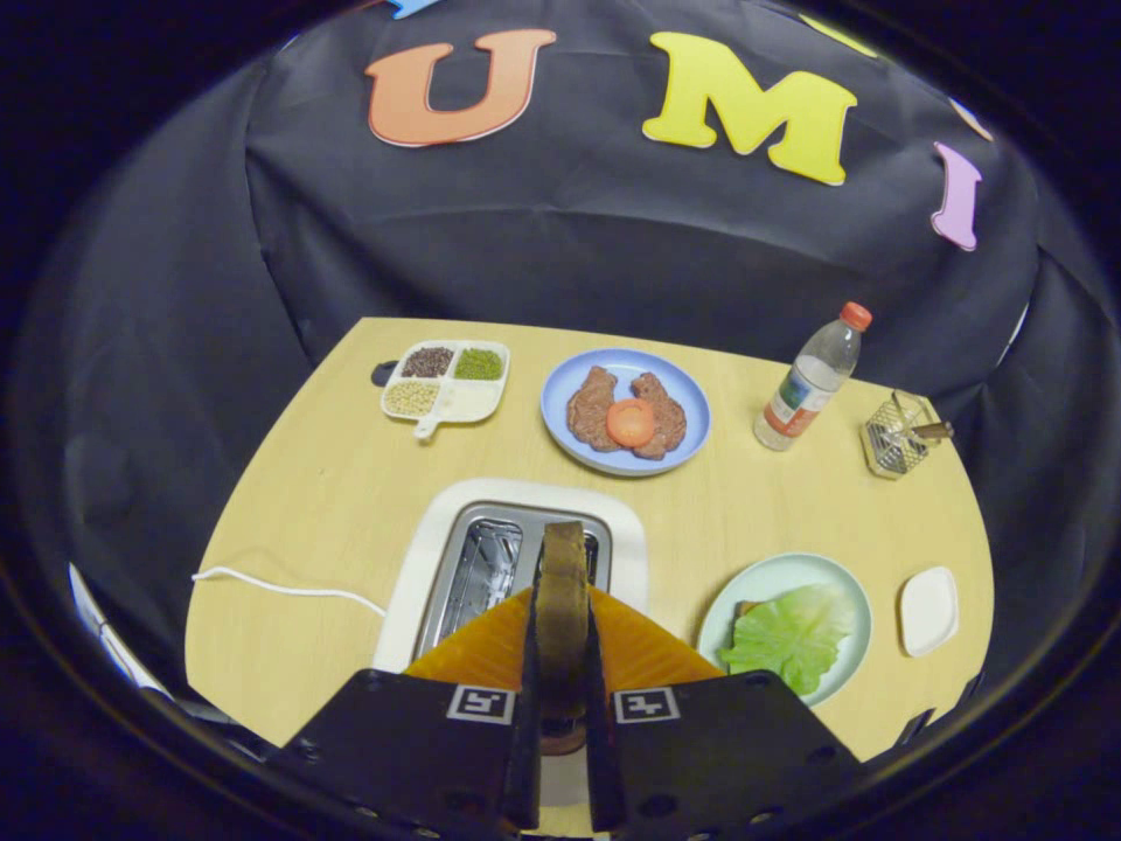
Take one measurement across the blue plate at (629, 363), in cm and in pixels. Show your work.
Physical size ~ 20.8 cm
Edge pixels: (542, 412), (709, 412)
Size in pixels = 709 - 542 = 167 px
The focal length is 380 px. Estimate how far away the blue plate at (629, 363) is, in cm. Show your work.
Distance from the camera = focal length * physical size / size in pixels = 380 * 20.8 / 167 = 47.3 cm
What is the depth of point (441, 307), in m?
0.651
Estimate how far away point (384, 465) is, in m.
0.383
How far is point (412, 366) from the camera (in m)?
0.476
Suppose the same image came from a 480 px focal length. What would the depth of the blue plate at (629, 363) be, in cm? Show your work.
Distance from the camera = focal length * physical size / size in pixels = 480 * 20.8 / 167 = 59.8 cm
